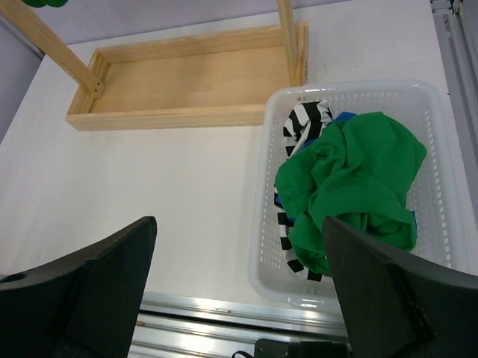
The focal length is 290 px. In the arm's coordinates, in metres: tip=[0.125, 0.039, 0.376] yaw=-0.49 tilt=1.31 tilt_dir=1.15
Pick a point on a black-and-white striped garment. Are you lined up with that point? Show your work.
Black-and-white striped garment: pixel (302, 123)
Spot straight below the gripper: (296, 284)
Error right in the image ≈ 0.036 m
Error up in the image ≈ 0.246 m
Image right, in the arm's axes = (cos(yaw), sin(yaw)) = (cos(-0.49), sin(-0.49)) = (0.882, -0.471)
Image up, in the arm's axes = (-sin(yaw), cos(yaw)) = (0.471, 0.882)
Move = error right · image right + error up · image up = 0.036 · (0.882, -0.471) + 0.246 · (0.471, 0.882) = (0.148, 0.200) m
Target = tip + move = (0.125, 0.039) + (0.148, 0.200) = (0.273, 0.239) m
Distance to move = √(0.148² + 0.200²) = 0.249 m
Lined up (within 0.02 m)? 0.249 ≥ 0.02, so no
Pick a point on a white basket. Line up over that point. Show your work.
White basket: pixel (351, 88)
Spot straight below the gripper: (296, 284)
Error right in the image ≈ 0.122 m
Error up in the image ≈ 0.300 m
Image right, in the arm's axes = (cos(yaw), sin(yaw)) = (cos(-0.49), sin(-0.49)) = (0.882, -0.471)
Image up, in the arm's axes = (-sin(yaw), cos(yaw)) = (0.471, 0.882)
Move = error right · image right + error up · image up = 0.122 · (0.882, -0.471) + 0.300 · (0.471, 0.882) = (0.249, 0.207) m
Target = tip + move = (0.125, 0.039) + (0.249, 0.207) = (0.374, 0.246) m
Distance to move = √(0.249² + 0.207²) = 0.324 m
Lined up before moving (within 0.02 m)? 0.324 ≥ 0.02, so no
